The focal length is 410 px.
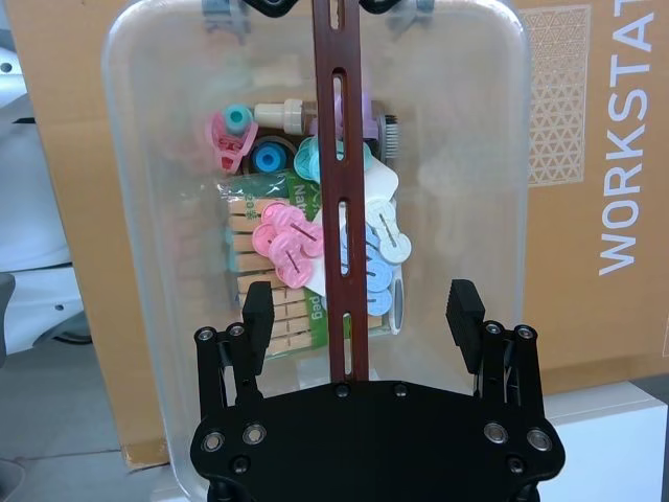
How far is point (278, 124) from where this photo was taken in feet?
1.029

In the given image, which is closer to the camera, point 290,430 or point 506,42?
point 290,430

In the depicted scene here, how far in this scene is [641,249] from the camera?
40.3cm

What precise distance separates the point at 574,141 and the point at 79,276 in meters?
0.452

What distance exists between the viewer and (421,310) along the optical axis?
0.390m

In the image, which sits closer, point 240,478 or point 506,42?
point 240,478

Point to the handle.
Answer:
(340, 209)

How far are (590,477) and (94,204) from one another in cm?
53.8

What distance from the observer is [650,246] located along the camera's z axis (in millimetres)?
404

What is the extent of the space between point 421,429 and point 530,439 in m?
0.029

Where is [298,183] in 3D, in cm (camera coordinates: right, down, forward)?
(-2.6, -5.2, 31.2)

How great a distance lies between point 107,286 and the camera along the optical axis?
35.0cm

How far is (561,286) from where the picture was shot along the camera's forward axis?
0.403 meters

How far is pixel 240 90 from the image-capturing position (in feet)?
1.036

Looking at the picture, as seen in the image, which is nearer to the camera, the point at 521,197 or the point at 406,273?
the point at 521,197

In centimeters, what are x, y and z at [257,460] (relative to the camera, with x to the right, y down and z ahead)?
(-1.9, 5.3, 10.3)

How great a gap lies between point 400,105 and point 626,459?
422mm

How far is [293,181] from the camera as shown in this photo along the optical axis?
31.3 cm
